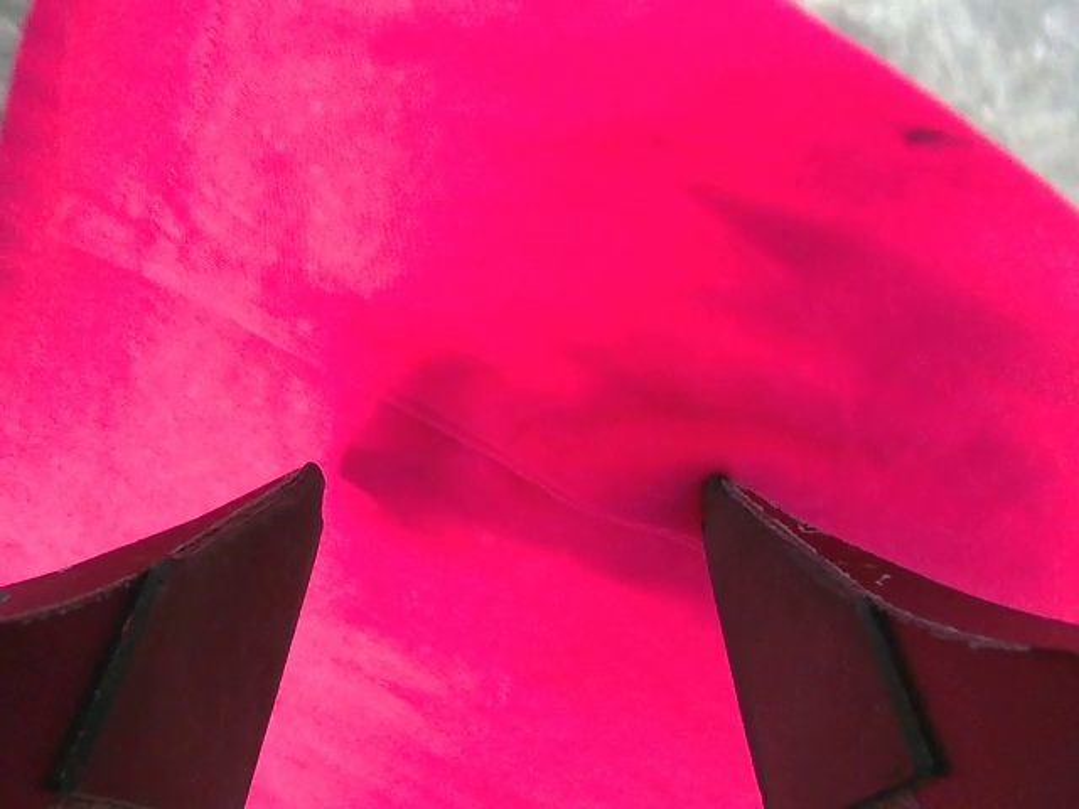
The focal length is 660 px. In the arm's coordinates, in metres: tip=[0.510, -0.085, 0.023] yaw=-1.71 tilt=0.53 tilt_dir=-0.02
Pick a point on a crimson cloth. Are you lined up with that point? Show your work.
Crimson cloth: pixel (533, 265)
Going straight down, the gripper lands at: (513, 478)
Error right in the image ≈ 0.004 m
Error up in the image ≈ 0.049 m
Image right, in the arm's axes = (cos(yaw), sin(yaw)) = (cos(-1.71), sin(-1.71)) = (-0.139, -0.990)
Image up, in the arm's axes = (-sin(yaw), cos(yaw)) = (0.990, -0.139)
Move = error right × image right + error up × image up = 0.004 × (-0.139, -0.990) + 0.049 × (0.990, -0.139) = (0.048, -0.011) m
Target = tip + move = (0.510, -0.085) + (0.048, -0.011) = (0.558, -0.096) m
Distance to move = √(0.048² + (-0.011)²) = 0.049 m
Lined up (within 0.02 m)? 0.049 ≥ 0.02, so no
